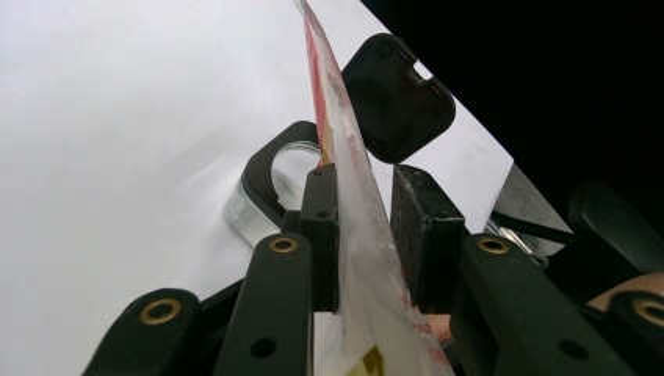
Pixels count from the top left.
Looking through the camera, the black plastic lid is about 0.217 m away.
